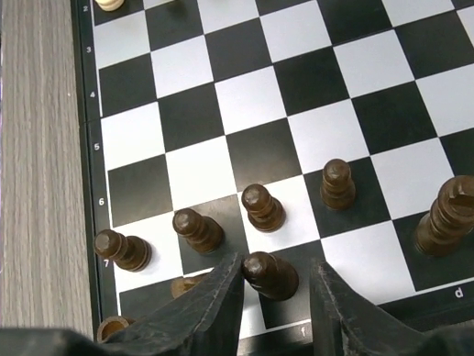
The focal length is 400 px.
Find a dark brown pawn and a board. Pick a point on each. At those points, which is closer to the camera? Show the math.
Dark brown pawn: at (124, 250), depth ≈ 16.6 cm
Board: at (240, 91), depth ≈ 20.1 cm
Compare the depths: 16.6 < 20.1
Answer: dark brown pawn
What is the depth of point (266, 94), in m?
0.198
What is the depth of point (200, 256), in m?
0.179
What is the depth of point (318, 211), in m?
0.176
